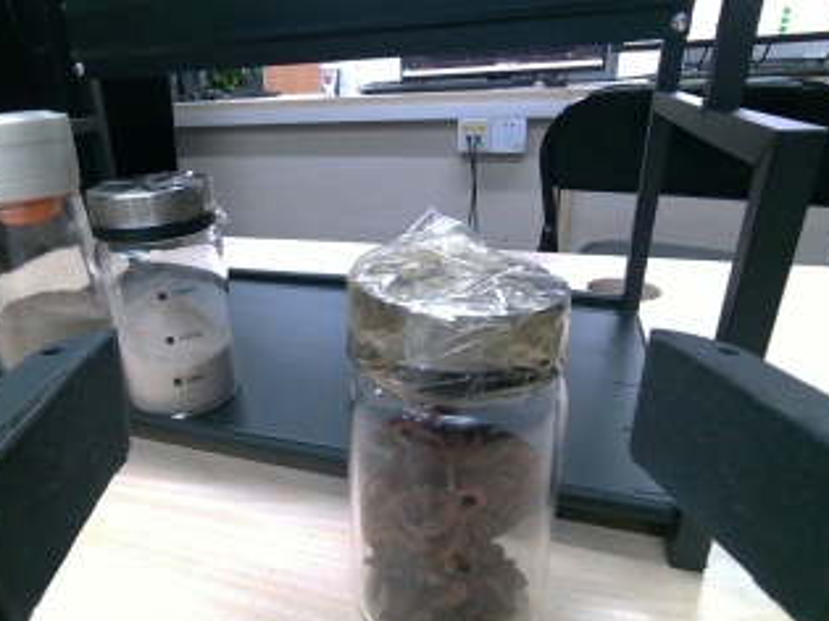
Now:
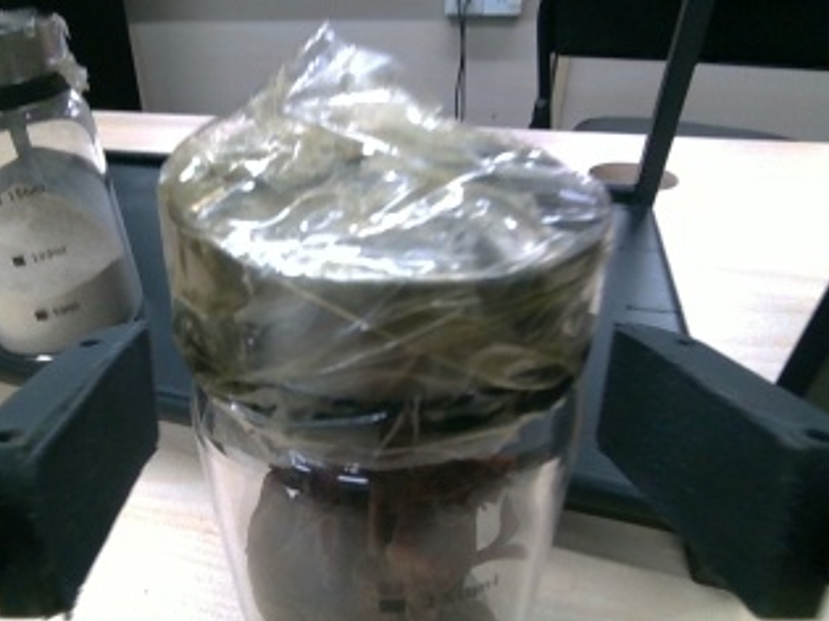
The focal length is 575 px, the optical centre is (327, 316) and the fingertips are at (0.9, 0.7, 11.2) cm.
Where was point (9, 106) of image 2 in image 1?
[177, 235]
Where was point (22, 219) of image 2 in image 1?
[158, 314]
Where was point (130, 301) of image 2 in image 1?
[234, 375]
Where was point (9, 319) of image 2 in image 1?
[153, 384]
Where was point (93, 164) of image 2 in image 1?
[218, 277]
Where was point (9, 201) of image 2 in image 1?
[170, 298]
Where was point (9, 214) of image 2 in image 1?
[150, 310]
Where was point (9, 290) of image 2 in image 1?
[156, 362]
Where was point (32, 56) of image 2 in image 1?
[197, 203]
